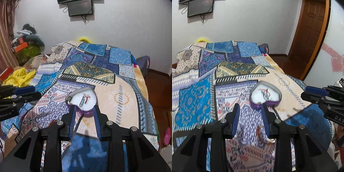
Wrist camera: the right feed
Operator: Need to know if the patchwork bedspread at (x=224, y=82) is further from the camera than the wooden door at (x=310, y=33).
Robot: No.
Operator: Need to know if the heart-shaped purple jewelry box at (x=266, y=95) is further from the camera than the spot at pixel (x=234, y=18).
Robot: No.
Operator: Need to know if the spot at pixel (x=282, y=123) is further from the camera than the spot at pixel (x=269, y=98).
Robot: No.
